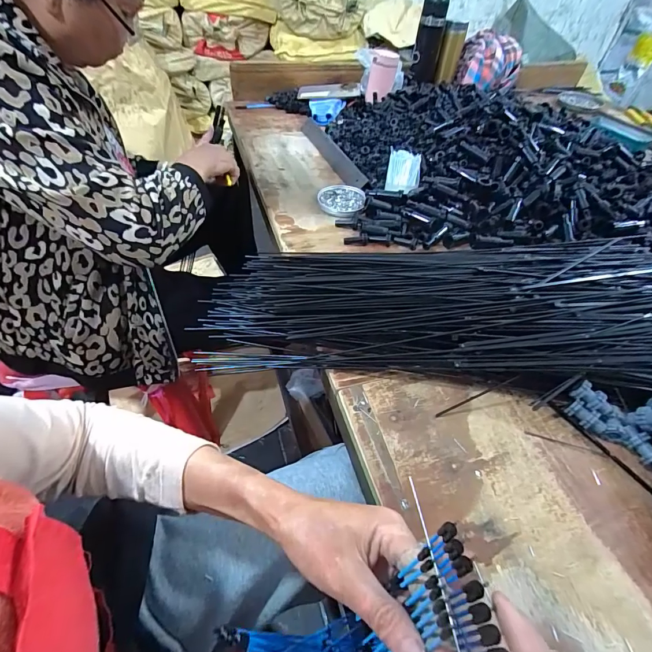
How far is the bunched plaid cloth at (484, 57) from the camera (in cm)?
104.3
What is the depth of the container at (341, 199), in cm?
66.9
